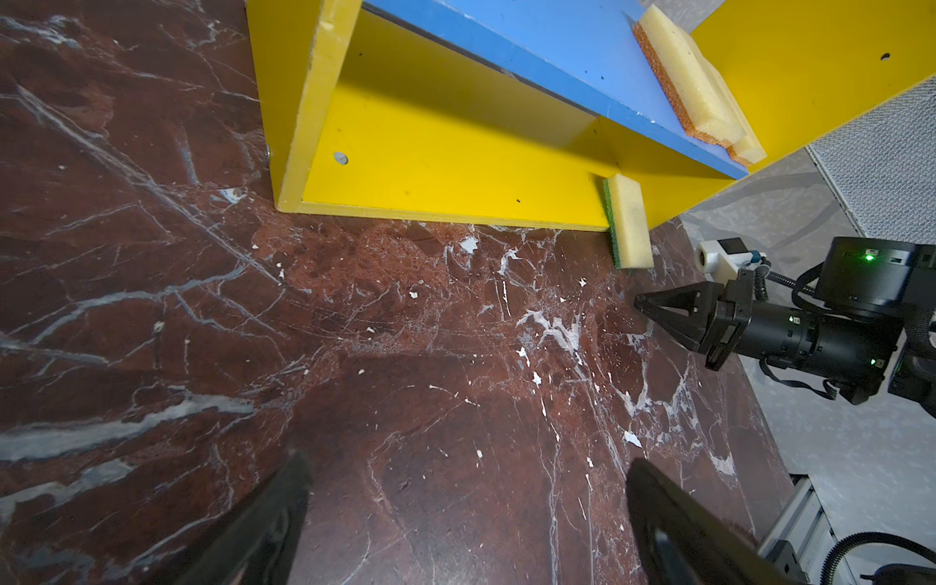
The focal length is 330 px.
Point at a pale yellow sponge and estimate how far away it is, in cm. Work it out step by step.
Location: (625, 210)
Opposite edges: (620, 174), (635, 267)
Span in pixels = sqrt((635 - 620)**2 + (267 - 174)**2) = 94 px
Actual span ~ 12.2 cm
Depth = focal length * actual span / span in pixels = 330 * 12.2 / 94 = 42.8 cm
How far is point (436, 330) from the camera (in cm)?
24.2
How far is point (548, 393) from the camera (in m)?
0.285
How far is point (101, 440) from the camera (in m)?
0.134
